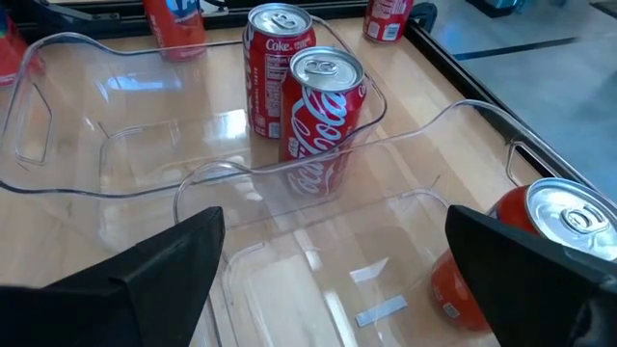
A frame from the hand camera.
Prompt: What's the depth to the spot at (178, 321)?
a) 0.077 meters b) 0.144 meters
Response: a

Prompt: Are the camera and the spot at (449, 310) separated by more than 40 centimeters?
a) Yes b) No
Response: b

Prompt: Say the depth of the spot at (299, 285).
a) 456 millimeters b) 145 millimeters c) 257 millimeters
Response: c

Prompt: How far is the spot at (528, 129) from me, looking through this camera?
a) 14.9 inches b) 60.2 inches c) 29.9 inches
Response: a

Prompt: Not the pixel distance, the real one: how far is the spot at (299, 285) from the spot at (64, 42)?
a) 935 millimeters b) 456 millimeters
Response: b

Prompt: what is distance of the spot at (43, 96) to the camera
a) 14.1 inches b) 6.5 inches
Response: a

